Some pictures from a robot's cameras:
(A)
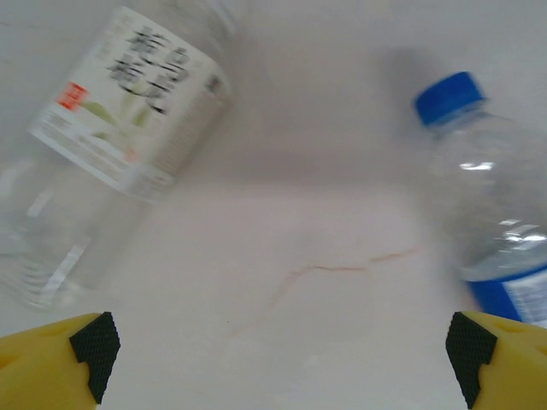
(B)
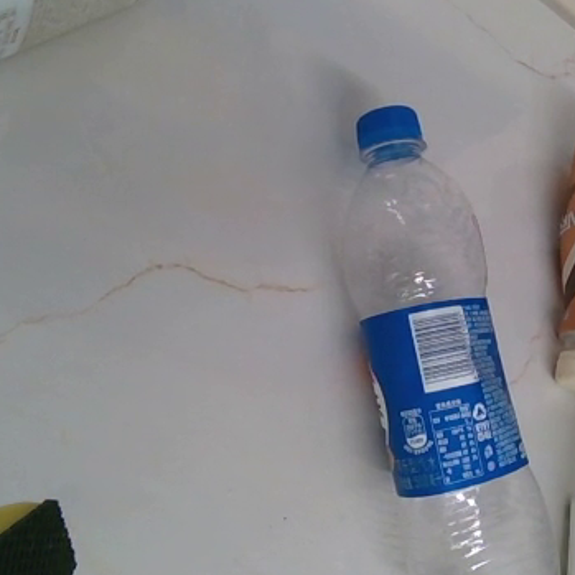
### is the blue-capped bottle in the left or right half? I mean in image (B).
right

